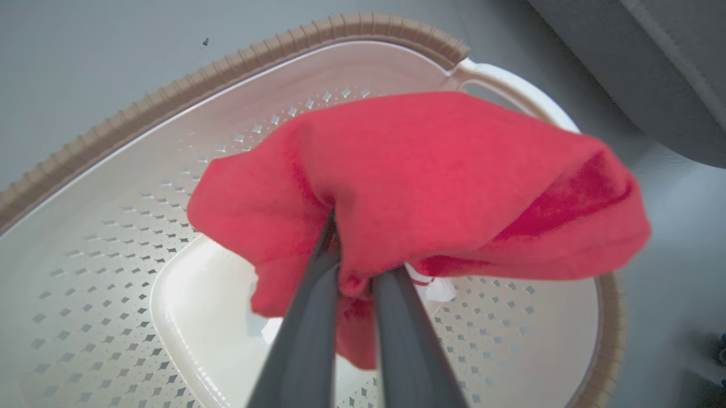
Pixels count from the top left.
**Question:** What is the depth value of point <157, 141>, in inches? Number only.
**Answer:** 5.6

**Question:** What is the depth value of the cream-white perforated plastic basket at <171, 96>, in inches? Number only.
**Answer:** 5.1

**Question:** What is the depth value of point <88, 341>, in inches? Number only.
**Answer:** 6.3

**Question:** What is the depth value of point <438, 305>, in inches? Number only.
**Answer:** 9.8

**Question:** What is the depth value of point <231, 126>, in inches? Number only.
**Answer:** 6.6

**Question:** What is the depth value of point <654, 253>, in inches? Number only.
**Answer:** 12.9

